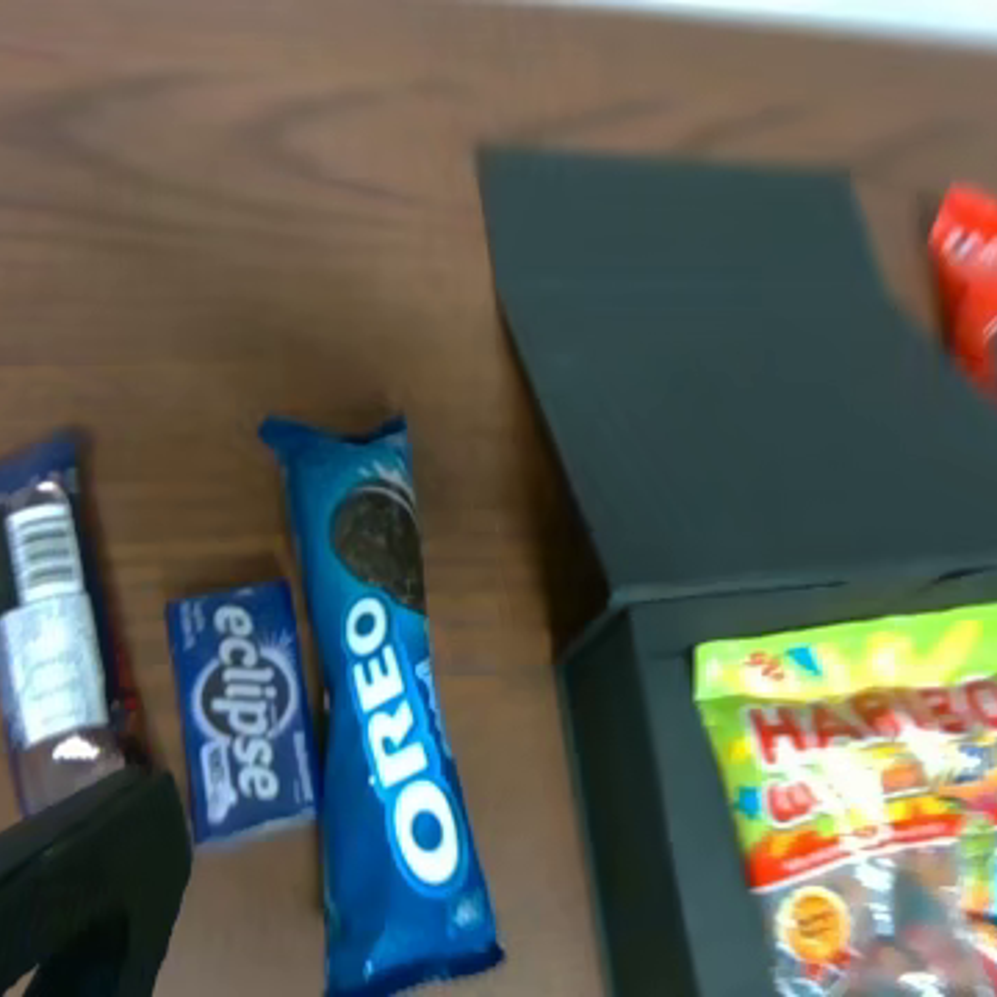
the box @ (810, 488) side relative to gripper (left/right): right
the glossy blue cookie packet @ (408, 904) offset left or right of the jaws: 2.0 inches to the left
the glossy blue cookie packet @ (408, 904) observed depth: 10.2 inches
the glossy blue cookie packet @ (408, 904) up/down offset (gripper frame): 5.8 inches down
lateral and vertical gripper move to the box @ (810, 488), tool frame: 3.0 inches to the right, 2.5 inches down
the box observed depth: 12.3 inches
